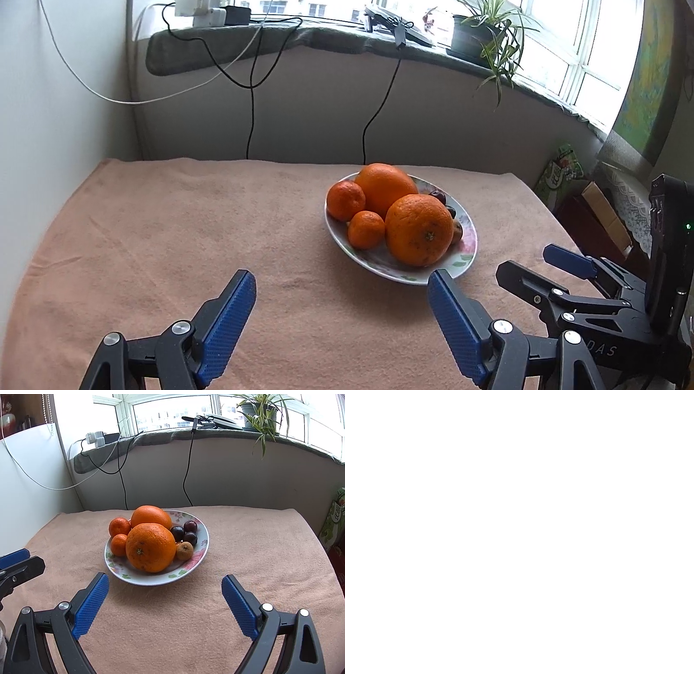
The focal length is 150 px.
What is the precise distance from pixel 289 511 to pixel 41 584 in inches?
24.94

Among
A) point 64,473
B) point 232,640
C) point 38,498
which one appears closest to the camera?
point 232,640

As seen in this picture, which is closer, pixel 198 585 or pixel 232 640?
pixel 232 640

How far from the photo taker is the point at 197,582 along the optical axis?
0.211 m

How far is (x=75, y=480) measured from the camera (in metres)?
0.533

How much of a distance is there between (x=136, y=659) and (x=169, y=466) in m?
0.486

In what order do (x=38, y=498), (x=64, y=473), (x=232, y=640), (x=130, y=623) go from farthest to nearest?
(x=64, y=473), (x=38, y=498), (x=130, y=623), (x=232, y=640)

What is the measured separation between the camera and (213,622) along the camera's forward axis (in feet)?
0.514

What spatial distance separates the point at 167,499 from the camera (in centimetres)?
52.1

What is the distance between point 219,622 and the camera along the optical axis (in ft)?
0.510

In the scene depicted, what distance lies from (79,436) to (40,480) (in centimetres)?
31.2

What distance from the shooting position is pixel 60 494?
0.487m

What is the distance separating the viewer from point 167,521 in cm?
25.7

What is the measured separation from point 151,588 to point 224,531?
0.590ft

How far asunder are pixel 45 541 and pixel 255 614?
52.1cm

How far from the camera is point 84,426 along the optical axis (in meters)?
0.521

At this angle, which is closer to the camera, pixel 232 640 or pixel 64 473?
pixel 232 640

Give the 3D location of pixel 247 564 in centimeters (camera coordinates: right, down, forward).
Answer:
(12.3, 5.0, 22.0)

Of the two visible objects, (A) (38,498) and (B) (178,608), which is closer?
(B) (178,608)

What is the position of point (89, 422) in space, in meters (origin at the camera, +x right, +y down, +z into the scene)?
(-0.431, -0.597, 0.543)

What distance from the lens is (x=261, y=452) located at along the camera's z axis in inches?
14.38

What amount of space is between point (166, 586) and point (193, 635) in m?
0.084

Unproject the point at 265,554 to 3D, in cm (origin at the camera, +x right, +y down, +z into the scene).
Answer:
(16.7, 3.6, 22.9)
